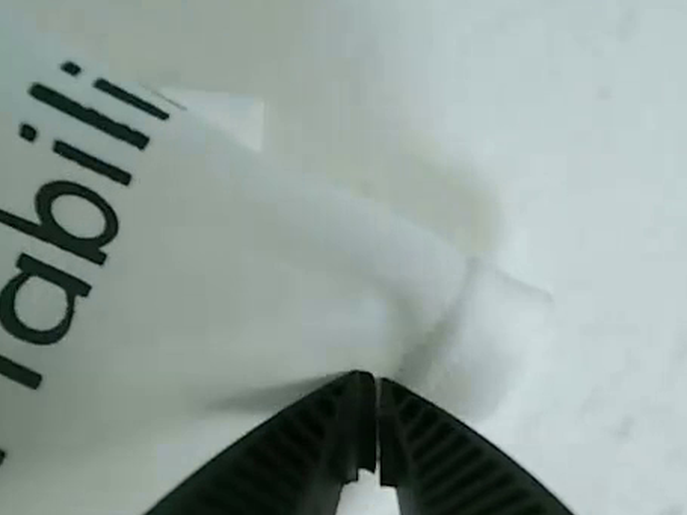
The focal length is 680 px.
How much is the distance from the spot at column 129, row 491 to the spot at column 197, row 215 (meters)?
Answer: 0.057 m
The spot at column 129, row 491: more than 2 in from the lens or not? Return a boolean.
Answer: true
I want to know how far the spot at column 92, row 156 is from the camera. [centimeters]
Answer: 13.4 cm
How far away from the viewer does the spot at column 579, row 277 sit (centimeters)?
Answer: 13.4 cm
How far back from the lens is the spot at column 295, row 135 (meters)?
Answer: 0.133 m
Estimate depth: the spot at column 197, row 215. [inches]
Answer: 5.3 in
